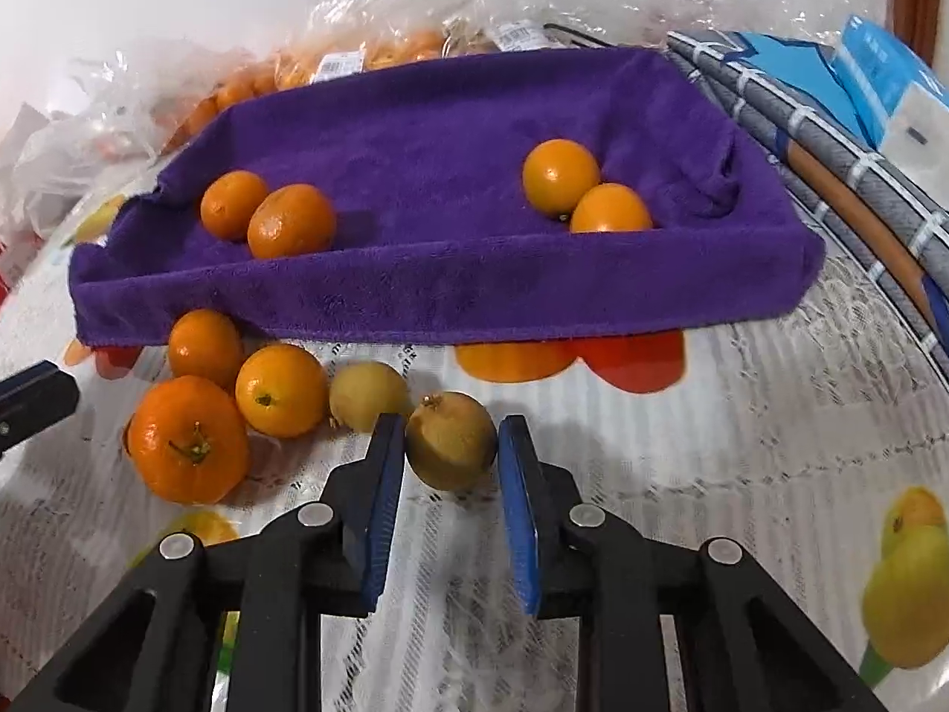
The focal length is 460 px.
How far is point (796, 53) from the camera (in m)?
0.23
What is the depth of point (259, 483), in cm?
13.9
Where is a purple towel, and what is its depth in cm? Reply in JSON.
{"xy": [443, 274], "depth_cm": 14.7}
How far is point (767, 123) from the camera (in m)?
0.18
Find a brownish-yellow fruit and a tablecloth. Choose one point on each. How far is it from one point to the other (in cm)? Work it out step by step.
Brownish-yellow fruit: pixel (451, 439), depth ≈ 10.7 cm
Tablecloth: pixel (778, 476), depth ≈ 10.9 cm
Gap in the image plane ≈ 10.3 cm
Depth gap = 10.9 - 10.7 = 0.2 cm
Distance = √(gap in the image plane² + depth gap²) = √(10.3² + 0.2²) = 10.3 cm
